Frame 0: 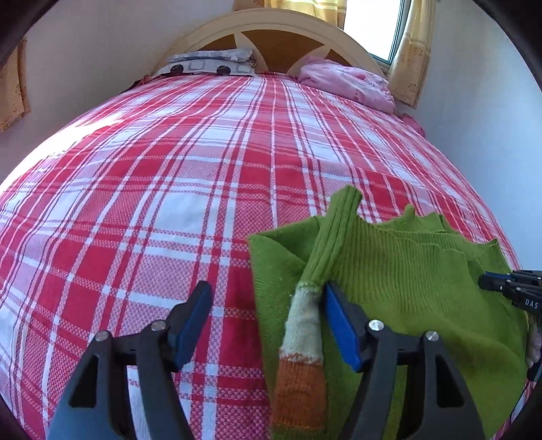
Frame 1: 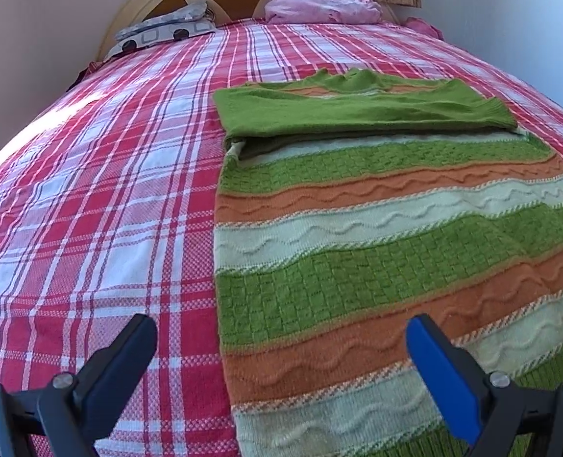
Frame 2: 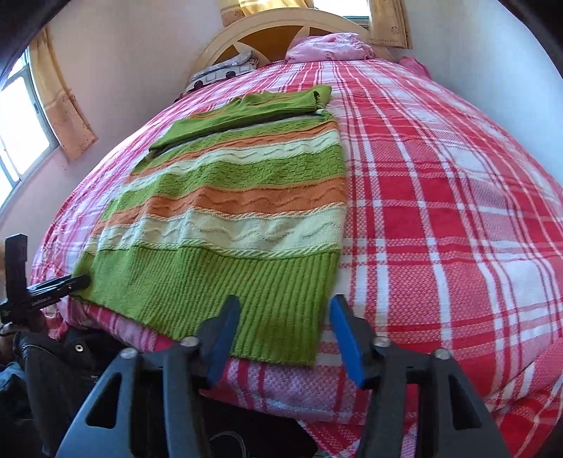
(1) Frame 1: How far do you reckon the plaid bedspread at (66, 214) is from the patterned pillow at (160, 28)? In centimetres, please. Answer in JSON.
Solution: {"answer_cm": 143.3}
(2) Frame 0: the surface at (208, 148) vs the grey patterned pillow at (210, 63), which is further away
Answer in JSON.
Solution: {"answer": "grey patterned pillow at (210, 63)"}
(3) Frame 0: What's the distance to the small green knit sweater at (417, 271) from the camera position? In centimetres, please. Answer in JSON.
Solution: {"answer_cm": 14.3}
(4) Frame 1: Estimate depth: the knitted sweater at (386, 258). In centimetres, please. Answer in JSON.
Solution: {"answer_cm": 18.2}
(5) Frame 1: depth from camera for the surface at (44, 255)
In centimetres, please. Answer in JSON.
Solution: {"answer_cm": 21.9}
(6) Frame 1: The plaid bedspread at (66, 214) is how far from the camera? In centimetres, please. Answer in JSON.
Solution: {"answer_cm": 26.2}
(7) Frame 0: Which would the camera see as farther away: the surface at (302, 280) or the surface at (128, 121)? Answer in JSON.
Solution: {"answer": "surface at (128, 121)"}
